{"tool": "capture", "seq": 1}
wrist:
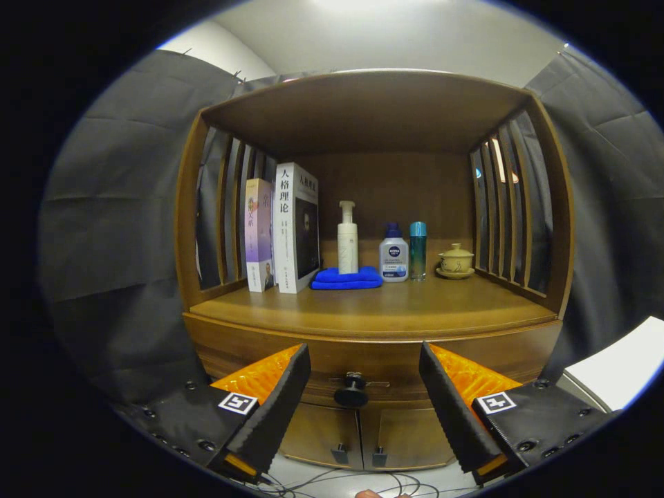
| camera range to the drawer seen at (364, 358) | 8.6 inches |
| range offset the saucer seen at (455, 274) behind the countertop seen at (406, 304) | 4.5 inches |
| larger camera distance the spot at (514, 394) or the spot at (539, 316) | The spot at (539, 316) |
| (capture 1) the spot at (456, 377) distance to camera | 3.4 inches |
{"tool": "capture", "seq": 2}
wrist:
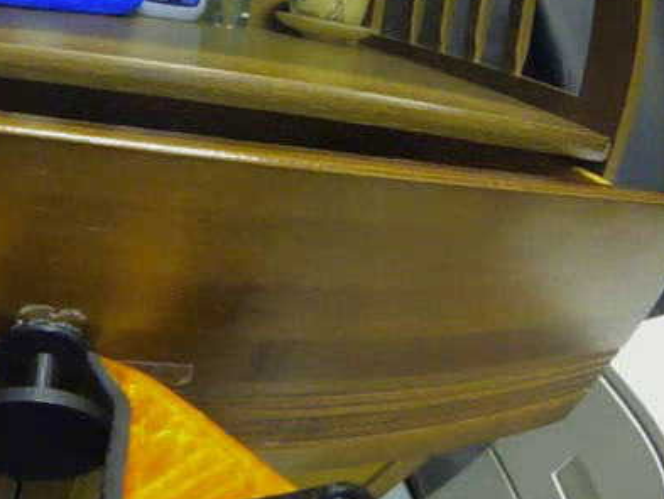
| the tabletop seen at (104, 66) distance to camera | 6.6 inches |
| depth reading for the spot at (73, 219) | 4.7 inches |
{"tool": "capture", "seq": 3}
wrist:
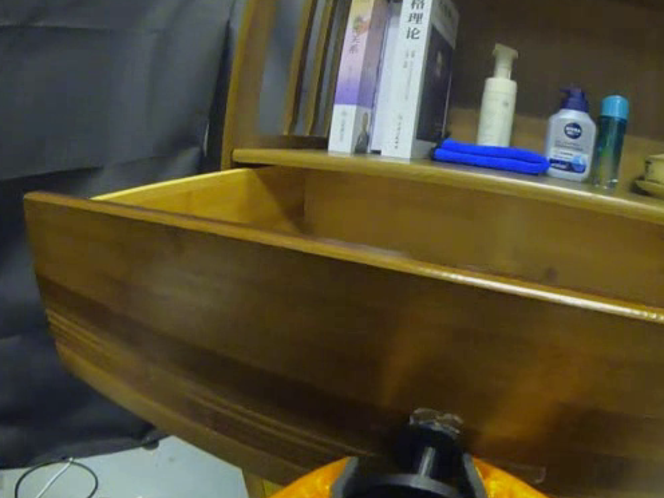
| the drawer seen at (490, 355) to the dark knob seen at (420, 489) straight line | 1.9 inches |
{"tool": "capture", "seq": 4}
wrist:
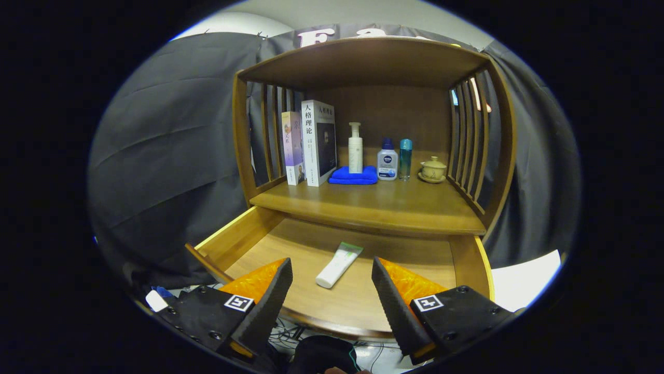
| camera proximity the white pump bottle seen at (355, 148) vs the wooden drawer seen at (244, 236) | The wooden drawer |
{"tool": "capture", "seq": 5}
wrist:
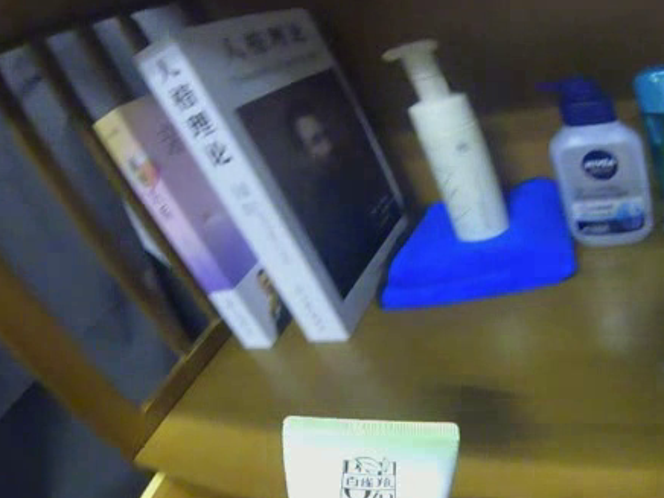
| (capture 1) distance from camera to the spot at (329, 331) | 9.4 inches |
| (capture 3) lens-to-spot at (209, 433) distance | 7.7 inches |
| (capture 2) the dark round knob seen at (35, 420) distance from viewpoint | 4.0 inches |
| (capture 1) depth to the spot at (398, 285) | 16.3 inches |
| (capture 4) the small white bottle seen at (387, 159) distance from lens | 18.2 inches |
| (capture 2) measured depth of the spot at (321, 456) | 7.8 inches |
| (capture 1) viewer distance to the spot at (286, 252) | 15.3 inches |
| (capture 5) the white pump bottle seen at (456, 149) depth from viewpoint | 13.4 inches |
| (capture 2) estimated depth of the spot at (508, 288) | 7.5 inches |
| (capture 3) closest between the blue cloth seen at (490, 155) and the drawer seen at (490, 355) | The drawer |
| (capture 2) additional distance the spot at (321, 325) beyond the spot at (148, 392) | 1.7 inches |
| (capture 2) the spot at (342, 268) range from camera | 6.1 inches |
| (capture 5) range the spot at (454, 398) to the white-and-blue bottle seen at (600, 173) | 7.5 inches |
